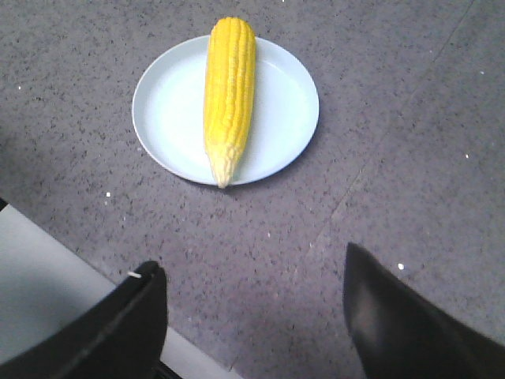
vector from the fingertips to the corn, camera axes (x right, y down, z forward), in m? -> [-0.020, -0.163, 0.259]
